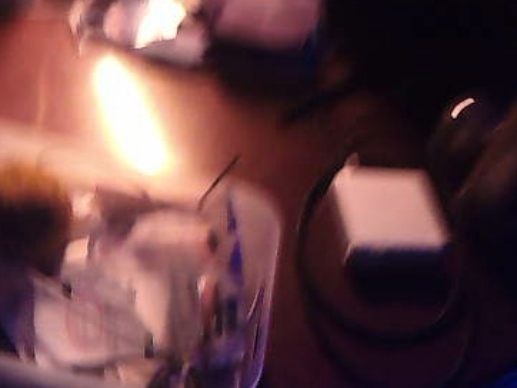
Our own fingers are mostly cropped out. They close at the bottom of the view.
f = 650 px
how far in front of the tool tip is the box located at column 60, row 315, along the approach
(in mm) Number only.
191
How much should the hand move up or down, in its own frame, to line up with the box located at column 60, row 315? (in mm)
down by 199
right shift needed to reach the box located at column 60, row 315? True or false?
False
